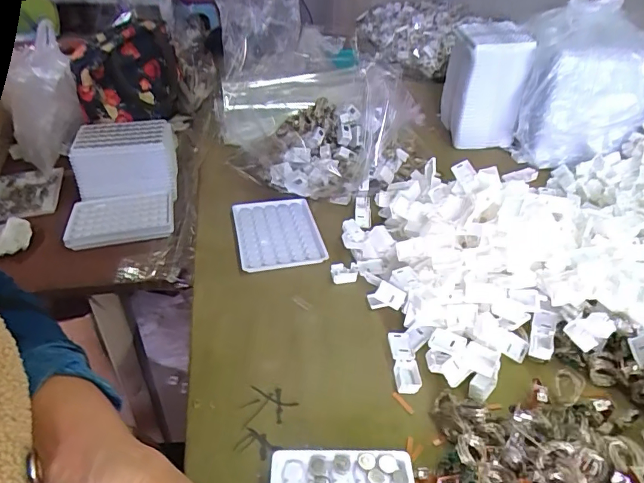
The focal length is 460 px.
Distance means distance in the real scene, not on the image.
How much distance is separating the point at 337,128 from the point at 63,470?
0.475 meters

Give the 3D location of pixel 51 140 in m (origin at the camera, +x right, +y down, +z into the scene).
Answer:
(-0.425, -0.159, 0.722)

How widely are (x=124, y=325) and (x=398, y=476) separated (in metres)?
0.499

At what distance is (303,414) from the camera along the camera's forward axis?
0.360 m

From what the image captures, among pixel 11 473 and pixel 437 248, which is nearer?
pixel 11 473

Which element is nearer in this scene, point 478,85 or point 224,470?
point 224,470

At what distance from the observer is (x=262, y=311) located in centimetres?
44.7

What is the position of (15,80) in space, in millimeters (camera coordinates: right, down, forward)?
(-469, -245, 705)

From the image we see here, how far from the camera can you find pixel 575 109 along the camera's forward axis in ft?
1.994

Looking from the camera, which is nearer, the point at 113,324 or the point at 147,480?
the point at 147,480

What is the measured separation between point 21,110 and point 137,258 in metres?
0.359

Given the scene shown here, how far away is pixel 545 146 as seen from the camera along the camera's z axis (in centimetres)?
64.3

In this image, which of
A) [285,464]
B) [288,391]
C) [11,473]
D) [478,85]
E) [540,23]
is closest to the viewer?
[11,473]

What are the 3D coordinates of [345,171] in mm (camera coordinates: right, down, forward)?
(28, -85, 559)

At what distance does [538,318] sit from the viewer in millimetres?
418

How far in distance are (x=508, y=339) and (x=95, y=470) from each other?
0.319 m

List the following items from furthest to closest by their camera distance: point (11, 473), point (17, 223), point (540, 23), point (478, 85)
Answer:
point (540, 23) → point (478, 85) → point (17, 223) → point (11, 473)

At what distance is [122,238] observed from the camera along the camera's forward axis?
1.902 ft

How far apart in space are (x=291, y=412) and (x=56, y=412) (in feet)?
0.532

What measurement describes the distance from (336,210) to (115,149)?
0.316 metres

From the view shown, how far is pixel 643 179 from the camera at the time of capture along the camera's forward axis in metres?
0.566

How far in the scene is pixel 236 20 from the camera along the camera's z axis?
0.964 metres

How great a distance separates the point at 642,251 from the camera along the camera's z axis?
1.520ft
